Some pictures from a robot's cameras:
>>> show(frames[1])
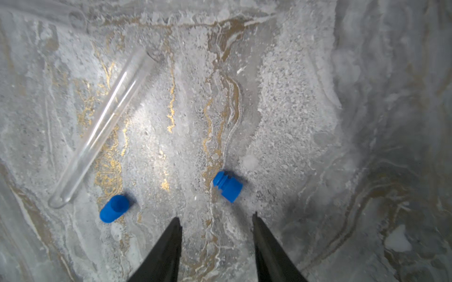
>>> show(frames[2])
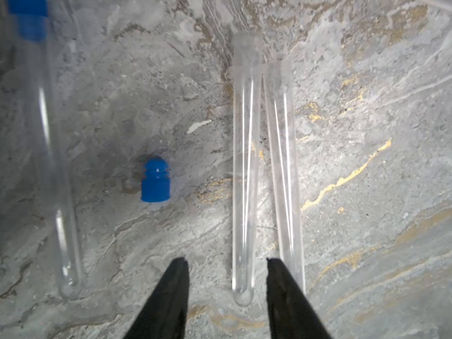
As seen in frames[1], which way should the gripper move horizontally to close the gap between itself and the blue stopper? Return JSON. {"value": "left"}
